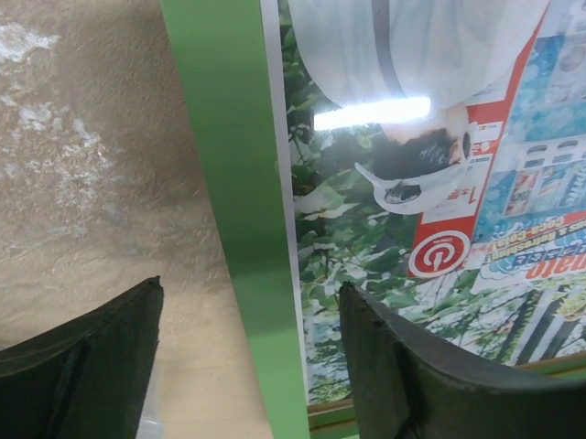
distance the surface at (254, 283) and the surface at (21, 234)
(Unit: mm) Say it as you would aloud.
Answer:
eighty-five millimetres
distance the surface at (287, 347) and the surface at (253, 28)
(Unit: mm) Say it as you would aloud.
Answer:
one hundred twenty-four millimetres
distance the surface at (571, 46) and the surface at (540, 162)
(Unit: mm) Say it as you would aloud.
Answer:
forty-three millimetres
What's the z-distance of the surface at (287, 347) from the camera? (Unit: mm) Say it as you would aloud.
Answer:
one hundred sixty-four millimetres
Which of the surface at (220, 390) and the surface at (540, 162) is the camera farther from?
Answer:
the surface at (220, 390)
